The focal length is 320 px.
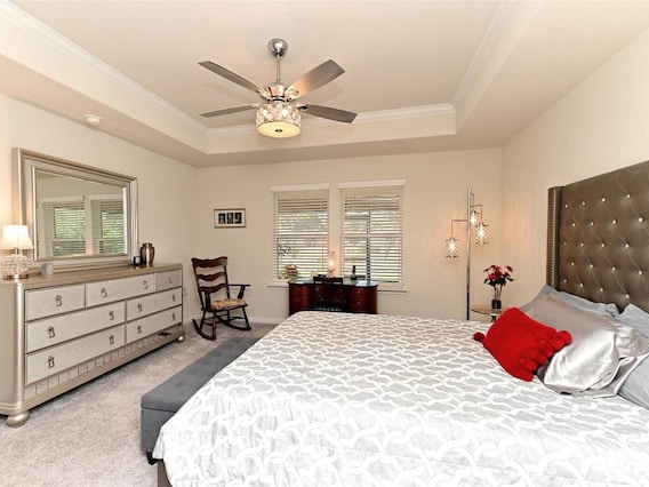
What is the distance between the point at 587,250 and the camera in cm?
227

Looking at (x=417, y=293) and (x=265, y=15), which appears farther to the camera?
(x=417, y=293)

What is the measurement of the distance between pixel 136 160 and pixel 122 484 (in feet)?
11.7

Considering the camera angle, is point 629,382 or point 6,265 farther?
point 6,265

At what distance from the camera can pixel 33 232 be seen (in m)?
2.82

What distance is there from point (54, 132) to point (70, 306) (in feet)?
5.64

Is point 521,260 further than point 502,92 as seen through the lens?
Yes

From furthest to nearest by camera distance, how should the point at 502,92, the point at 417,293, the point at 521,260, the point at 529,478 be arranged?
1. the point at 417,293
2. the point at 521,260
3. the point at 502,92
4. the point at 529,478

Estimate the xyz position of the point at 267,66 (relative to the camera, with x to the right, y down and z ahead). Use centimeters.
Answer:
(-50, -155, 283)

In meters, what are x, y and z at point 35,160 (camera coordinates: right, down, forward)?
(-2.60, -0.75, 2.86)

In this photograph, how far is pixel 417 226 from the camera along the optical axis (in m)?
4.60

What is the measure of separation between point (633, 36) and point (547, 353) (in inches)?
75.2

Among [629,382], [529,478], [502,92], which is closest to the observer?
[529,478]

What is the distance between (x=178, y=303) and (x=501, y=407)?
12.5ft

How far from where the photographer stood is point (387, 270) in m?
4.76

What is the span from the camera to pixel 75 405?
8.38ft

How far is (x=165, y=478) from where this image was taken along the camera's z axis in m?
1.52

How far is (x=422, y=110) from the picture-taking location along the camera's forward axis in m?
3.76

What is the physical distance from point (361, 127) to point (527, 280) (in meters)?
2.54

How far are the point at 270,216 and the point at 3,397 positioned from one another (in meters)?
3.51

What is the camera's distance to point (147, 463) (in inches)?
74.0

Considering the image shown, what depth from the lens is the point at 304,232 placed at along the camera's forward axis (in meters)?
5.03

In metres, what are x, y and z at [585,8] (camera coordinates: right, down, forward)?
(1.35, -1.22, 1.70)
